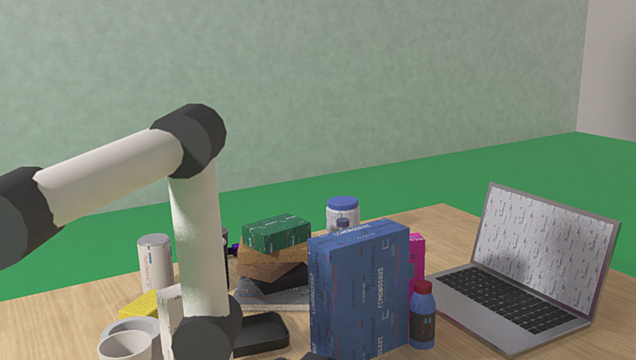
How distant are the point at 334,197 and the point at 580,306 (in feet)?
1.972

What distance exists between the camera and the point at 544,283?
1.118 metres

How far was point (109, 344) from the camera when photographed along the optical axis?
0.879 m

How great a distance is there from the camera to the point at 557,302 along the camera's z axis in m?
1.091

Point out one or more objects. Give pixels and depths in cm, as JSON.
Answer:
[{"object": "laptop", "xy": [528, 273], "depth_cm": 115.3}, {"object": "bottle", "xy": [422, 316], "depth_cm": 96.2}, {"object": "box", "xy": [359, 290], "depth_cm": 90.8}]

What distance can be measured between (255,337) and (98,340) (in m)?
0.284

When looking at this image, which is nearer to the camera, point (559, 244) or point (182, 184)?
point (182, 184)

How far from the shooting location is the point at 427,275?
1.230 meters

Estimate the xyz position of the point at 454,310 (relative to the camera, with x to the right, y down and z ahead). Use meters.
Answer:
(0.258, 0.246, 1.081)

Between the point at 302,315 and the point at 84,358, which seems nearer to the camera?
the point at 84,358

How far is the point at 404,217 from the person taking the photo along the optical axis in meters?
1.626

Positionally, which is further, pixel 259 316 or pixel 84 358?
pixel 259 316

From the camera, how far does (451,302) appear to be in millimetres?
1112

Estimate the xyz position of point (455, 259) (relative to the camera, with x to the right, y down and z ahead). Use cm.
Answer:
(32.0, 18.5, 133.4)

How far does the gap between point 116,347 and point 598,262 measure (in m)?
0.832

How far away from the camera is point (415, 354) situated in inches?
38.06

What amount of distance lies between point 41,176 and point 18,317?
758mm

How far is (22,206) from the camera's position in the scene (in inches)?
18.29
